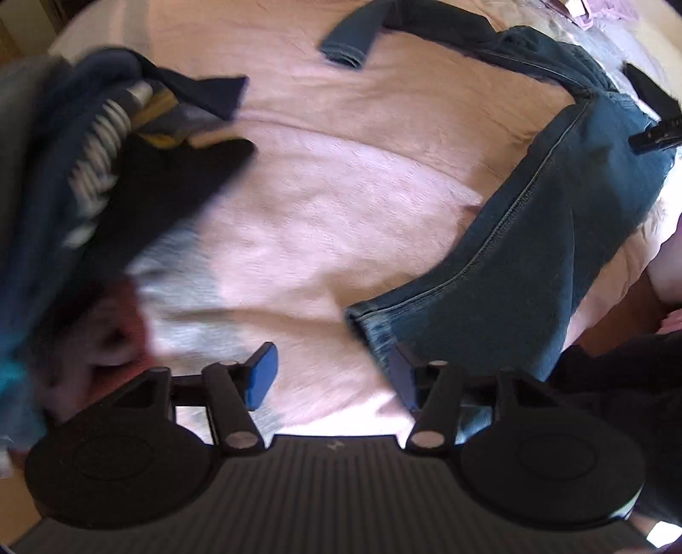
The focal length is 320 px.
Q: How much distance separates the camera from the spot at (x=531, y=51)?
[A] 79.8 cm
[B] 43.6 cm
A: B
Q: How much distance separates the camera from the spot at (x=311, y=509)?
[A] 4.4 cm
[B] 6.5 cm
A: A
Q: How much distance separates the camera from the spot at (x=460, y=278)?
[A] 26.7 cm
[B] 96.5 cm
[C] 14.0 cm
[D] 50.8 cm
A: A
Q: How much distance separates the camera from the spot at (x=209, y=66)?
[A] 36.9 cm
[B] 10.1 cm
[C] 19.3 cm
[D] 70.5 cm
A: A
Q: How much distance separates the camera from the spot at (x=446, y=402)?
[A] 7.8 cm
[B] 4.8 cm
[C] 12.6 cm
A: A
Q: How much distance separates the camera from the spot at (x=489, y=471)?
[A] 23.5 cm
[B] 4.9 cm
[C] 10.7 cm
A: B
